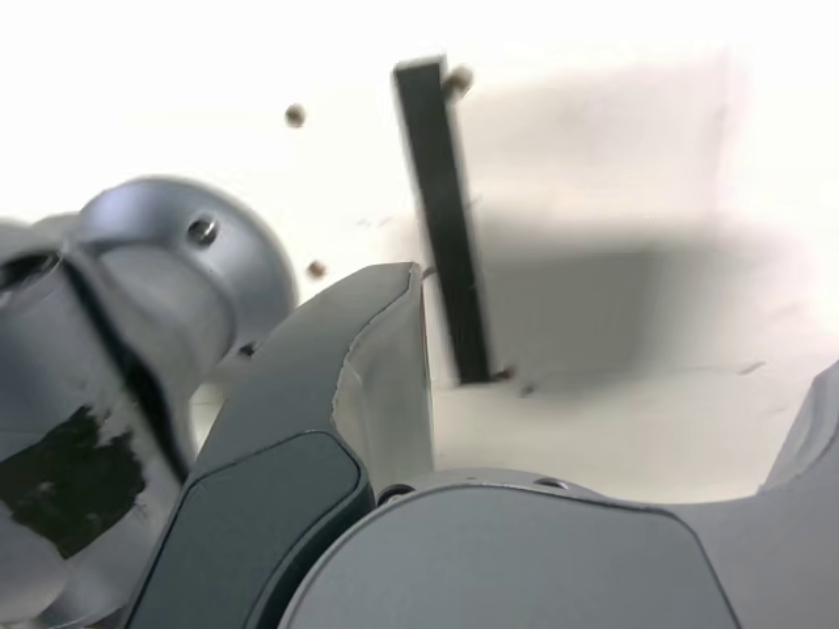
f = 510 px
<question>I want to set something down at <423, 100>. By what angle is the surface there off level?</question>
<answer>Roughly 0 degrees</answer>
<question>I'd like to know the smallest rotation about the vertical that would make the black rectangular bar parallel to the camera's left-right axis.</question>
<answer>Roughly 78 degrees</answer>
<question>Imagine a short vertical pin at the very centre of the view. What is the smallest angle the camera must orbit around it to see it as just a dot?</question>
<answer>Roughly 33 degrees</answer>
